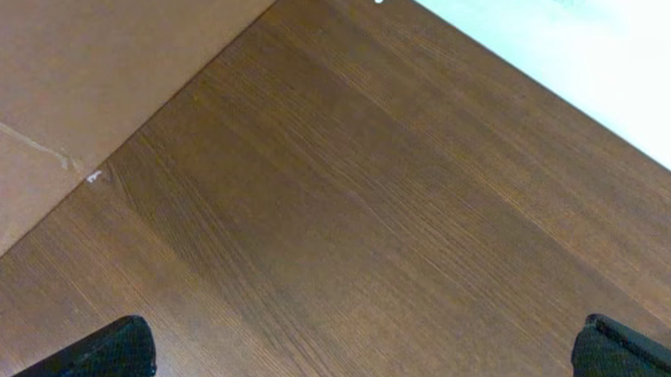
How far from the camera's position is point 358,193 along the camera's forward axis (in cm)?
48.7

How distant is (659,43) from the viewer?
35.2 centimetres

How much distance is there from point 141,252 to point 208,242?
0.246 ft

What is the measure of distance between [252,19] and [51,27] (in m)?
0.239

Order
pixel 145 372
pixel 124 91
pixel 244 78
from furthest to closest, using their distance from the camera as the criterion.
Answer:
pixel 244 78 → pixel 124 91 → pixel 145 372

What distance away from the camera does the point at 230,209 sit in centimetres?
49.9

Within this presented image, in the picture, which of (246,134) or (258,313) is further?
(246,134)

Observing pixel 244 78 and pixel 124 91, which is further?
pixel 244 78

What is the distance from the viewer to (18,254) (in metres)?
0.512

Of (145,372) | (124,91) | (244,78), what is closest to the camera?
(145,372)

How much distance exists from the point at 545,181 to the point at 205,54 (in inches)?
16.96

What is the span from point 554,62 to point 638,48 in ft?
0.317

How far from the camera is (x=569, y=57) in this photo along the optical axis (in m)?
0.439

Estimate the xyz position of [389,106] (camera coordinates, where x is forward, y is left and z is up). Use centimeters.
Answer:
(51.5, -6.5, 9.8)

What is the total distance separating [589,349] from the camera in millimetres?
86

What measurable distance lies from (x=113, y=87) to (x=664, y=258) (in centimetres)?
61.1

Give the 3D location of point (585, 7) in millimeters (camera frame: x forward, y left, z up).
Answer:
(379, -231, 168)

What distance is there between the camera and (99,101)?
0.479 metres

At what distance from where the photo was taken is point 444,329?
43.4 cm

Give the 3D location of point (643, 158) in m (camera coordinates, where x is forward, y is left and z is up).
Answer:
(0.461, -0.348, 0.033)

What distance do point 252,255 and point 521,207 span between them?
29.7cm

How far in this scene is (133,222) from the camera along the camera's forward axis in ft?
1.667

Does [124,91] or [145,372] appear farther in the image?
[124,91]
